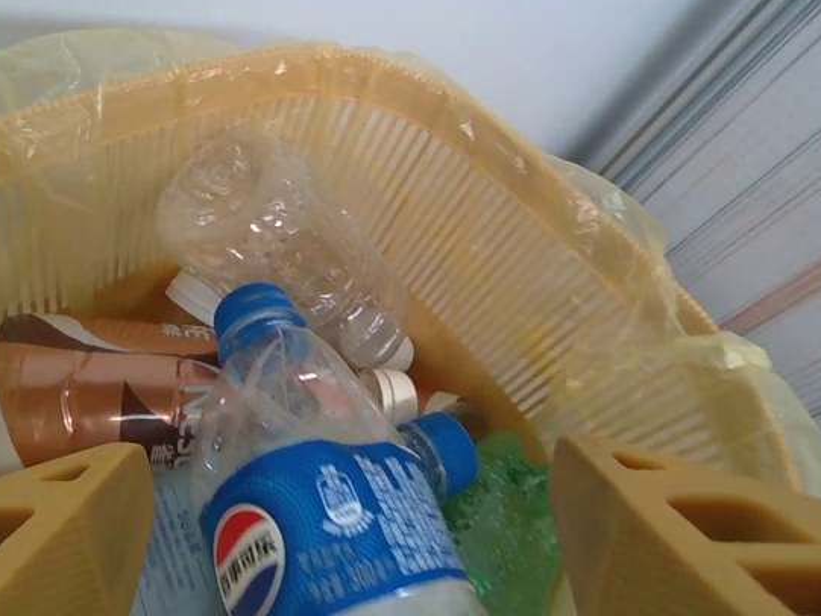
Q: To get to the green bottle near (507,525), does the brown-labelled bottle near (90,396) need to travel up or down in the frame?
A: down
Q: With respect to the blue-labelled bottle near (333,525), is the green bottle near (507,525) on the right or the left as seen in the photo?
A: right
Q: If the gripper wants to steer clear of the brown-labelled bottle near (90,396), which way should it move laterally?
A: right
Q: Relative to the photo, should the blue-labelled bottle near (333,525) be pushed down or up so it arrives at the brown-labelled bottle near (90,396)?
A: up
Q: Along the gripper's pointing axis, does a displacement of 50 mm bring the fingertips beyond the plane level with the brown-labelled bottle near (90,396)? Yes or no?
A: no
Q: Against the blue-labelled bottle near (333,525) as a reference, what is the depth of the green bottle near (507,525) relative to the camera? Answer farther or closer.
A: farther
